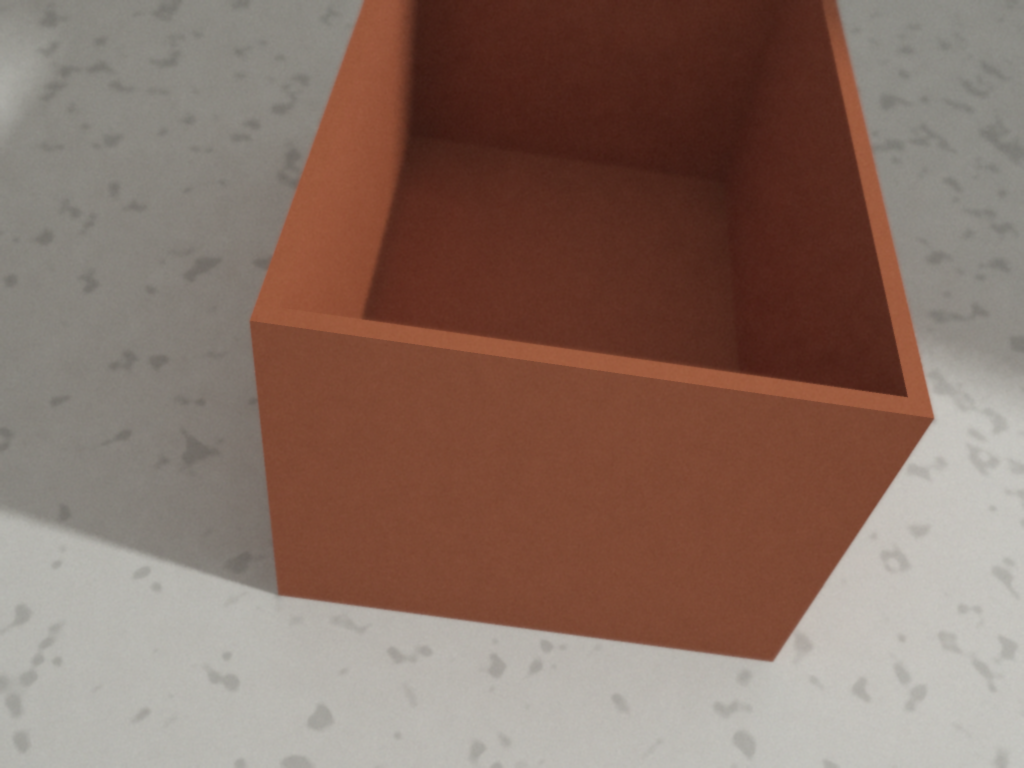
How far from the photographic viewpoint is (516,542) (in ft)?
0.634

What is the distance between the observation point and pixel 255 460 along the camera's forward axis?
0.237m

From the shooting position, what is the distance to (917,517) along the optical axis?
9.77 inches

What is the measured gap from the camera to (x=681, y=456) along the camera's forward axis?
17.0 centimetres

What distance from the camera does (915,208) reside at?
32.8 cm

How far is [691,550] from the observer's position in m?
0.190

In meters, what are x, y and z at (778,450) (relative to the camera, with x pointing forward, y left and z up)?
(0.167, -0.042, -0.011)

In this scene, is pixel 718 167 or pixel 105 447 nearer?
pixel 105 447

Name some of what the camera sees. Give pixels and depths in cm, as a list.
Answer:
- bin (596,242): 29.5 cm

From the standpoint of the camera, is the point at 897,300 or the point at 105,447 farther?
the point at 105,447

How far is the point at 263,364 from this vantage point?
0.162 meters

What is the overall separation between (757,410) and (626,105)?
166mm

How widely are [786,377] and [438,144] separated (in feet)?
0.462

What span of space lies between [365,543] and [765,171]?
0.476 feet

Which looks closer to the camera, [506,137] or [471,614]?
[471,614]

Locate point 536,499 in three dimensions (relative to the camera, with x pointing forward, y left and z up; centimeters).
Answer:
(18.3, -0.4, -2.0)

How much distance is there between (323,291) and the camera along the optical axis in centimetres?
19.7
